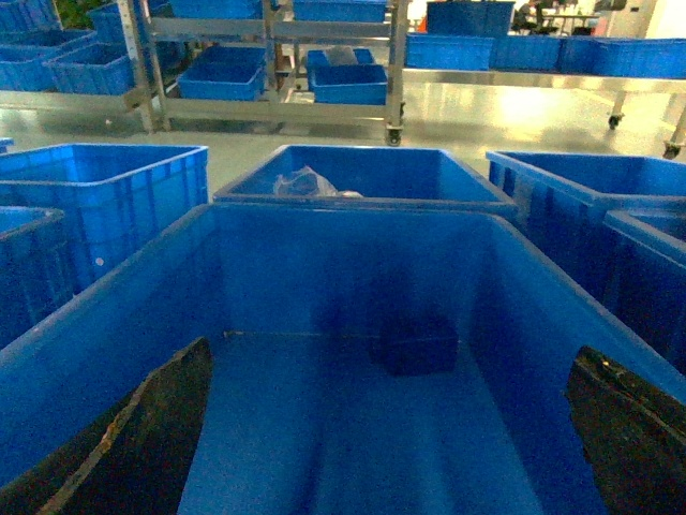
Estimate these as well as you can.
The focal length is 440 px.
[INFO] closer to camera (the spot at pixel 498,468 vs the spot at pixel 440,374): The spot at pixel 498,468
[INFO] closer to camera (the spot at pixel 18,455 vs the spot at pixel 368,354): The spot at pixel 18,455
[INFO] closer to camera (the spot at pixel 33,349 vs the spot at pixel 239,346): The spot at pixel 33,349
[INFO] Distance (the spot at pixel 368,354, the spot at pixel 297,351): 7.9 centimetres
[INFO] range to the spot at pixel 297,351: 48.5 centimetres
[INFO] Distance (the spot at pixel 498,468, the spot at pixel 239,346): 29.5 centimetres
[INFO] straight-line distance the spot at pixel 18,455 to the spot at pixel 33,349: 4.8 centimetres
